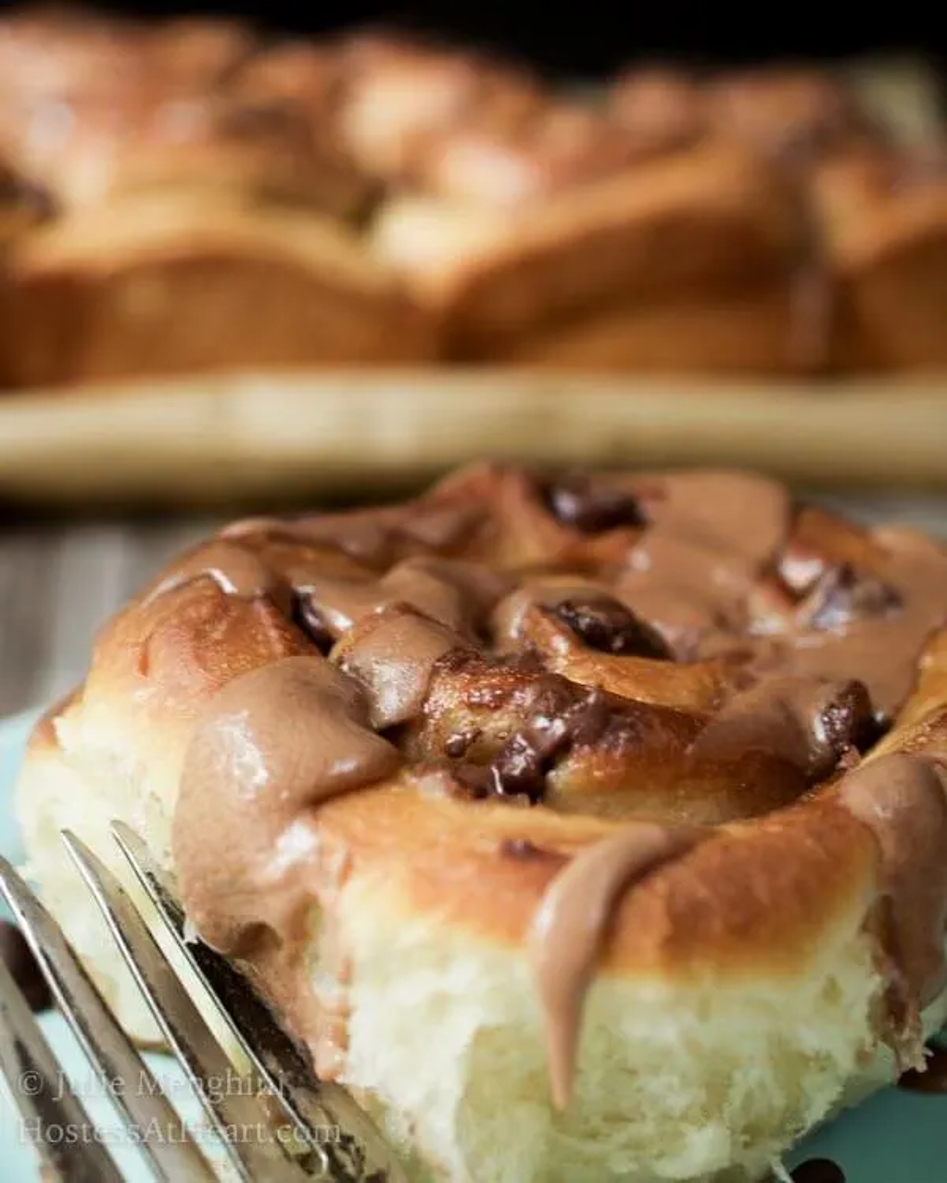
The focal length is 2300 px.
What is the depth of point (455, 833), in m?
0.26
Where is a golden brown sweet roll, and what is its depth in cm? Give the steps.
Location: (614, 267)
Opposite edges: (381, 254), (801, 257)
Size in the image = sqrt((801 - 381)**2 + (257 - 254)**2) = 420 px
True size ~ 8.5 cm
Depth = focal length * true size / size in the image = 2300 * 8.5 / 420 = 46.5 cm
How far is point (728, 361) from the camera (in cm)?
48.0
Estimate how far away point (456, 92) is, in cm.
52.4
